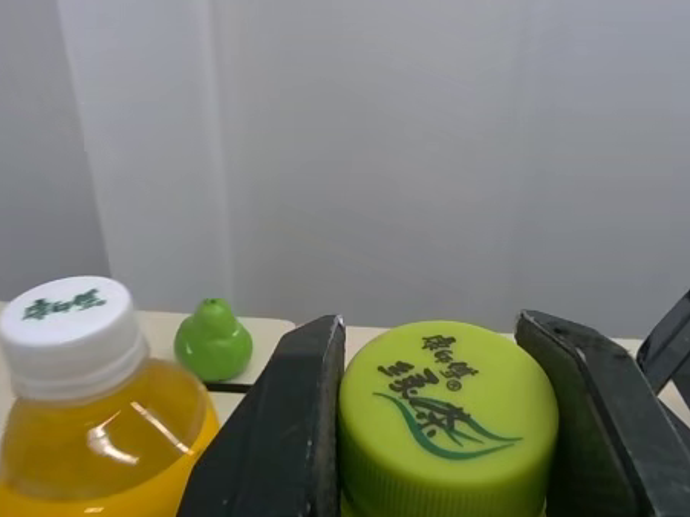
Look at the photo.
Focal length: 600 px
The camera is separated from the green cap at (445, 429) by 7.5 centimetres.
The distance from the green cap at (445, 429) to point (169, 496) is 9.8 centimetres.
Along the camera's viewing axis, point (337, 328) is 9.3 centimetres out.
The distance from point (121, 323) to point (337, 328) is 7.2 centimetres.
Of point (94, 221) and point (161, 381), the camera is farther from point (94, 221).
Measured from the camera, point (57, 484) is 14.3 centimetres away.
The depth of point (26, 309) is 14.6 centimetres.
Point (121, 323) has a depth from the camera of 14.3 centimetres.
